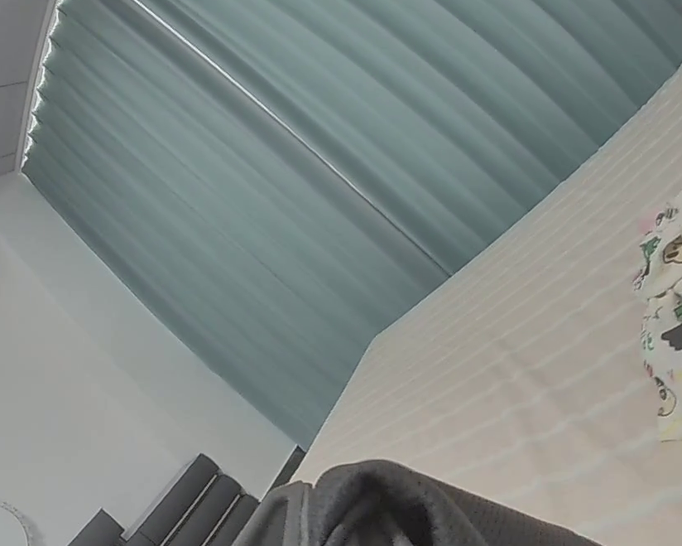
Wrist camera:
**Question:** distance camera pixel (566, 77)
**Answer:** approximately 135.6 centimeters

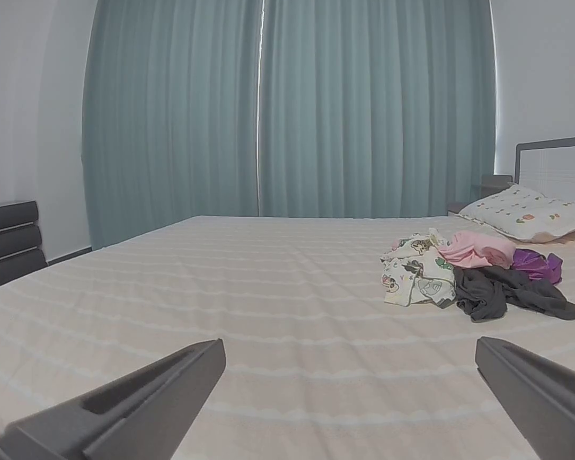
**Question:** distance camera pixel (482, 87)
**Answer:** approximately 147.2 centimeters

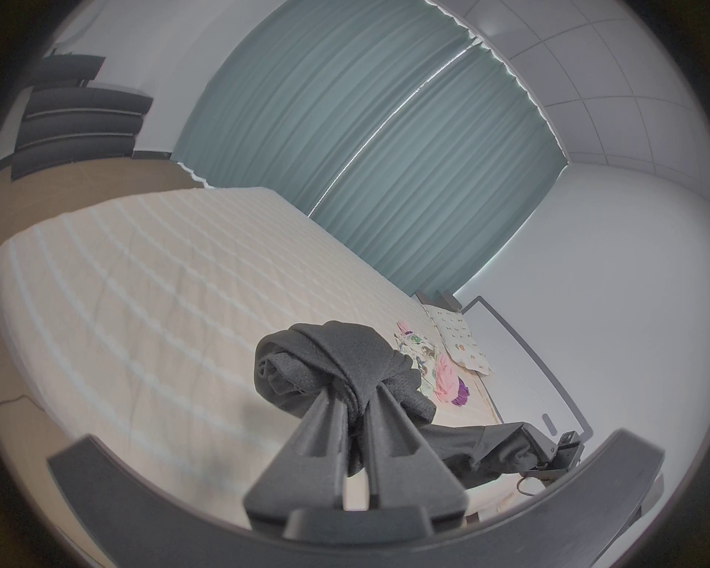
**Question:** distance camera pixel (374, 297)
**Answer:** approximately 102.6 centimeters

